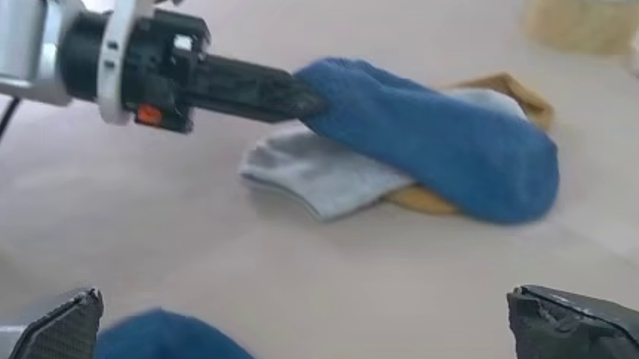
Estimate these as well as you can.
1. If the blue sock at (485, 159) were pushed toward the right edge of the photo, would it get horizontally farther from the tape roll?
No
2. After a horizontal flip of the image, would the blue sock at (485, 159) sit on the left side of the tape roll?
No
